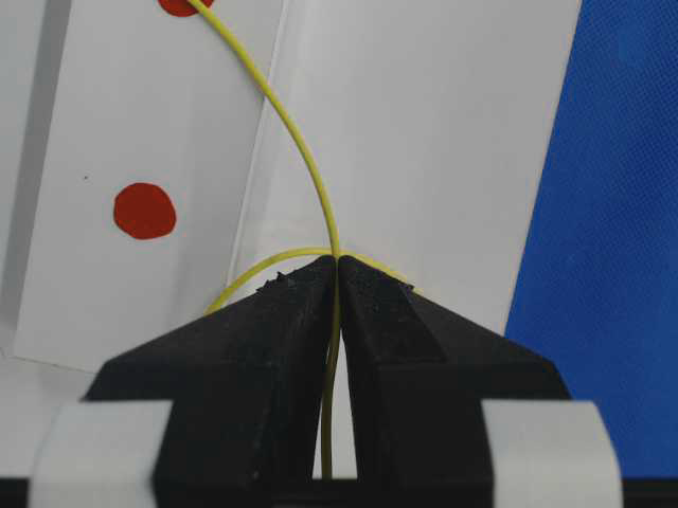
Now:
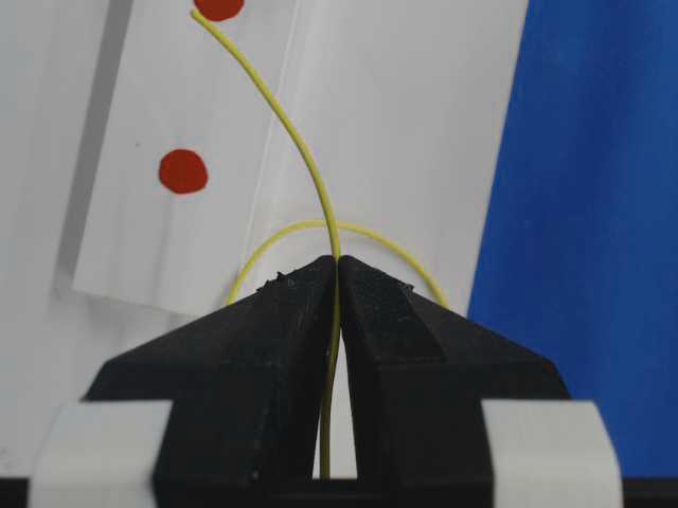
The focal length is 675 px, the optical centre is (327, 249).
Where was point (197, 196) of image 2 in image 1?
[163, 240]
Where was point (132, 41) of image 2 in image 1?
[74, 43]
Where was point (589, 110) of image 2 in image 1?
[655, 116]
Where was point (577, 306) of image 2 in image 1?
[628, 355]
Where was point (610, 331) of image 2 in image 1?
[666, 384]
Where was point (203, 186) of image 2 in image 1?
[170, 230]
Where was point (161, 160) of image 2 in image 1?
[116, 196]
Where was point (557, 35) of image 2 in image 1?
[620, 20]
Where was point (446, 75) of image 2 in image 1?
[478, 74]
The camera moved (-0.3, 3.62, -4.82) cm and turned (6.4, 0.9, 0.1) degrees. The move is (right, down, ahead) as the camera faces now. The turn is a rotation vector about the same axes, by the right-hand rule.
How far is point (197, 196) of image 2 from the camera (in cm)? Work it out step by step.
In image 1: (163, 240)
Lens distortion: small
With the camera's turn undone = (163, 240) rotated by (-6.4, -0.9, -0.1) degrees = (151, 316)
Shift in y = 316 - 196 = 120 px
Pixels from centre = 316 - 249 = 67 px
Depth = (focal length * move down - pixels from centre * move ahead) / shift = (675 * 3.62 - 67 * (-4.82)) / 120 = (2443.5 - (-322.94)) / 120 = 2766.44 / 120 = 23.1 cm
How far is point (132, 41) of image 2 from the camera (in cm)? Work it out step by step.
In image 1: (74, 43)
Lens distortion: small
With the camera's turn undone = (74, 43) rotated by (-6.4, -0.9, -0.1) degrees = (69, 123)
Shift in y = 123 - 41 = 82 px
Pixels from centre = 123 - 249 = -126 px
Depth = (focal length * move down - pixels from centre * move ahead) / shift = (675 * 3.62 - (-126) * (-4.82)) / 82 = (2443.5 - 607.32) / 82 = 1836.18 / 82 = 22.4 cm
